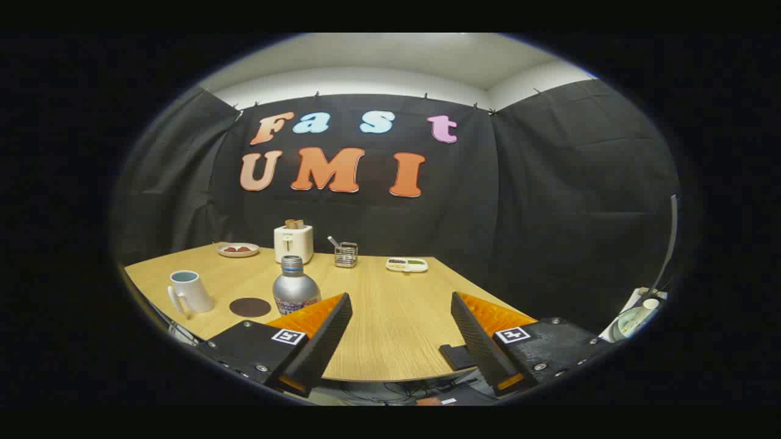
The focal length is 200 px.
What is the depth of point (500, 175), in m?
0.943
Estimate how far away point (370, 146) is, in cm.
94.6
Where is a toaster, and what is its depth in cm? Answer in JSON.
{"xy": [293, 243], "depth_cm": 66.9}
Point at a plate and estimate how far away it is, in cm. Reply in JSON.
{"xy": [238, 250], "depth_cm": 71.0}
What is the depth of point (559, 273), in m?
0.568
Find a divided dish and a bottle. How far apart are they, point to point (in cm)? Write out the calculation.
Divided dish: at (407, 264), depth ≈ 78.2 cm
Bottle: at (296, 286), depth ≈ 21.5 cm
Difference in the image plane ≈ 20.1 cm
Depth difference = 78.2 - 21.5 = 56.7 cm
Straight-line distance = sqrt(difference in the image plane^2 + depth difference^2) = sqrt(20.1^2 + 56.7^2) = 60.2 cm
